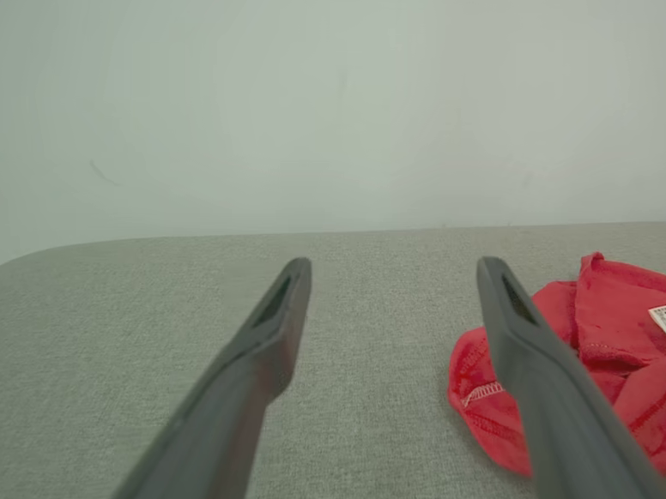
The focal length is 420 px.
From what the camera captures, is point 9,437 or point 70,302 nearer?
point 9,437

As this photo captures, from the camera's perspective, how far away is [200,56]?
486mm

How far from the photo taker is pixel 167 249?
0.41 meters

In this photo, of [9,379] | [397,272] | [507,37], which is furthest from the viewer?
[507,37]

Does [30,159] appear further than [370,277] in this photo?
Yes

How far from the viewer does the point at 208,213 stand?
57.4cm

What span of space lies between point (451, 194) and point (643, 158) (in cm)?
27.9

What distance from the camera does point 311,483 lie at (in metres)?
0.19

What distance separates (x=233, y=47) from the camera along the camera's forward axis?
1.577ft

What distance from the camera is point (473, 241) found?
38.9cm

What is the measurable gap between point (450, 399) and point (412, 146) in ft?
1.27

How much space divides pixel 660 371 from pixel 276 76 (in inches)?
18.30

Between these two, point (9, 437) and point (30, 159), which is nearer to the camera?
point (9, 437)

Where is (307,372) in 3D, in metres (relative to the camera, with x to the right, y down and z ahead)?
(-0.014, 0.070, 0.247)

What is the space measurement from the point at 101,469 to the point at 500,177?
516 mm

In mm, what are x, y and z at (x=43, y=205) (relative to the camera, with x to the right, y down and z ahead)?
(-370, -57, 571)

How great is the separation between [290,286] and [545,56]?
0.53 meters

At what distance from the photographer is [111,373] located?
26.2cm

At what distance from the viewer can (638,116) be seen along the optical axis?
0.50 m

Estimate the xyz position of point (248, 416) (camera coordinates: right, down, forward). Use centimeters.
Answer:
(-1.4, 2.8, 7.4)

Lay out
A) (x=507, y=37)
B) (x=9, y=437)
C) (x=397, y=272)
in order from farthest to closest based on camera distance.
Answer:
1. (x=507, y=37)
2. (x=397, y=272)
3. (x=9, y=437)

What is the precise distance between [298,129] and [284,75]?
65 mm

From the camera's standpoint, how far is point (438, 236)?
0.41 meters
